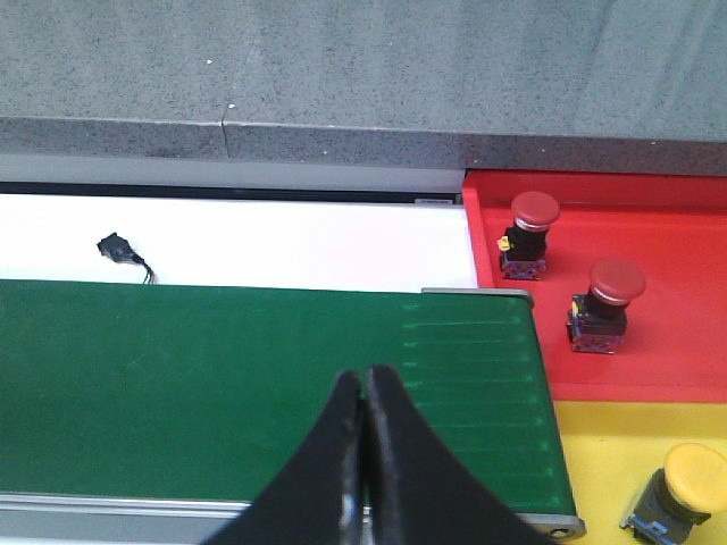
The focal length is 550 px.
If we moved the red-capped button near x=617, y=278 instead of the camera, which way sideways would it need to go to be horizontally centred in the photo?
Left.
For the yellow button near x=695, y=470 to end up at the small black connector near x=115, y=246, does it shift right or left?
Left.
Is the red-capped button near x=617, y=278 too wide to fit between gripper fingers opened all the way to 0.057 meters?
Nope.
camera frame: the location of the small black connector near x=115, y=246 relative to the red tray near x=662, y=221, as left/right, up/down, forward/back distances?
Left 0.513 meters, down 0.025 meters, back 0.038 meters.
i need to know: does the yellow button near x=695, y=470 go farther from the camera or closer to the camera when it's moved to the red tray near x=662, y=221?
Farther.
